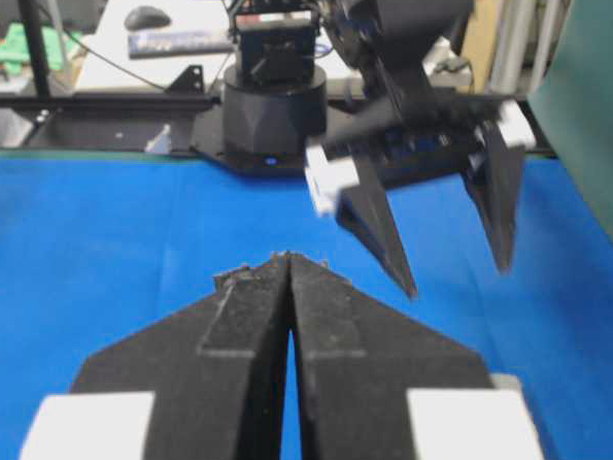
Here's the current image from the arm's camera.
Find the depth of point 147,367.
That's 0.082 metres.
point 120,215 or point 464,401 nearer to camera
Point 464,401 is closer to the camera.
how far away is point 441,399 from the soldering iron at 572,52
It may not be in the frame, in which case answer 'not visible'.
not visible
I want to know how far the pale desk at 202,14 is from the camera. It may not be in the frame, in which case answer 'not visible'.
The depth is 1.409 metres.
